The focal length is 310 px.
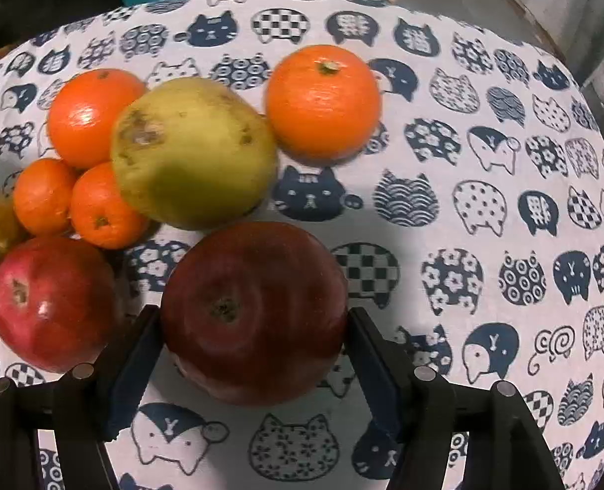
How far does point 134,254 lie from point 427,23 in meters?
0.27

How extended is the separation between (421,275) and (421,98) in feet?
0.39

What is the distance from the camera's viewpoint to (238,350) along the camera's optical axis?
3.32 inches

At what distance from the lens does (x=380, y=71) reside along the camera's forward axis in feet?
0.60

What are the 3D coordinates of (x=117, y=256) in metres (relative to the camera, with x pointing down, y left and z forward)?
(0.007, 0.099, 0.146)

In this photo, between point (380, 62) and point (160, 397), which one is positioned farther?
point (380, 62)

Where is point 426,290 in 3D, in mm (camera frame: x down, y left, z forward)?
(24, -67, 152)

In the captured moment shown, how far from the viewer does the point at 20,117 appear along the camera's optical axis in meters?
0.15

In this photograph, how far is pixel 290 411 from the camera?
129 millimetres

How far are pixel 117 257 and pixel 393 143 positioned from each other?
0.17 meters

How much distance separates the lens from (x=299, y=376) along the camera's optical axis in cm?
9.2

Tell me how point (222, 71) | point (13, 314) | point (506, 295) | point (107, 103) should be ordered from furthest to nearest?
point (222, 71), point (506, 295), point (107, 103), point (13, 314)

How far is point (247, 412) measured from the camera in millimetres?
127

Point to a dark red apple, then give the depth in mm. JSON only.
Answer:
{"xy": [255, 310], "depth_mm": 86}

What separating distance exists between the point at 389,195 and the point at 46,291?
0.564 ft

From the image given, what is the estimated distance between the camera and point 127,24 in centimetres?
17.1

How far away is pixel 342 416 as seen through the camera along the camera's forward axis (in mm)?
130

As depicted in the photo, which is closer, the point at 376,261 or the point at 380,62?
the point at 376,261
